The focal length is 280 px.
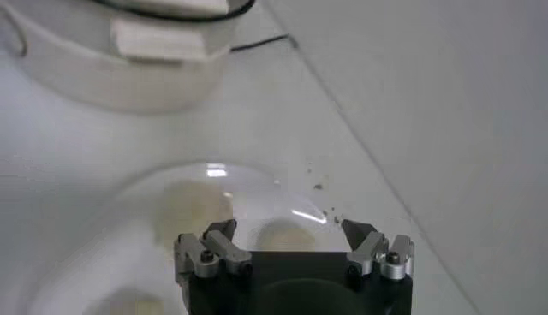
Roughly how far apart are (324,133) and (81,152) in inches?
12.75

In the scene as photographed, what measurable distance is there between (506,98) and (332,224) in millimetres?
268

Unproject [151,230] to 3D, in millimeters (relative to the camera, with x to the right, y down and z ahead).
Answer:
(-126, 73, 282)

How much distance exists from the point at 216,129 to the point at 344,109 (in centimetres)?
24.3

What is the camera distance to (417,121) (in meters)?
0.448

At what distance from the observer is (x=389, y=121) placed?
0.490m

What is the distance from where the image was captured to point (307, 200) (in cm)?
37.4

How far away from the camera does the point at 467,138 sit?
390mm

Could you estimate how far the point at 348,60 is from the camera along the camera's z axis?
51.9 centimetres

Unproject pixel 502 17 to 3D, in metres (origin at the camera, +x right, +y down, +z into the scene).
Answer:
(0.273, -0.171, 0.337)

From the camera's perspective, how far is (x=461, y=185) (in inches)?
15.96

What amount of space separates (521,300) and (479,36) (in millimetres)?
349

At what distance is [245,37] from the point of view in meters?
0.482

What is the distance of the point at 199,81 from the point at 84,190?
19.6 centimetres

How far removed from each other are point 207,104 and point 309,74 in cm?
20.4

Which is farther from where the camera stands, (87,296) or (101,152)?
(101,152)

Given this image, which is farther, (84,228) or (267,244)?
(267,244)

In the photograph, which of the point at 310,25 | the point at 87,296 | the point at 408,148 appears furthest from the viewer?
the point at 310,25

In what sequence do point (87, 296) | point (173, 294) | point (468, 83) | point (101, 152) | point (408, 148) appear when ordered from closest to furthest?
point (87, 296), point (173, 294), point (101, 152), point (468, 83), point (408, 148)

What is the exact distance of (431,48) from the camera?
41.1 cm

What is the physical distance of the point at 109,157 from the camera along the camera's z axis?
30.5cm

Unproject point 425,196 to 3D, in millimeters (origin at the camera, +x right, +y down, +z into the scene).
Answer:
(242, 61, 454)

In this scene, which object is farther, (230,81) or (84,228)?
(230,81)
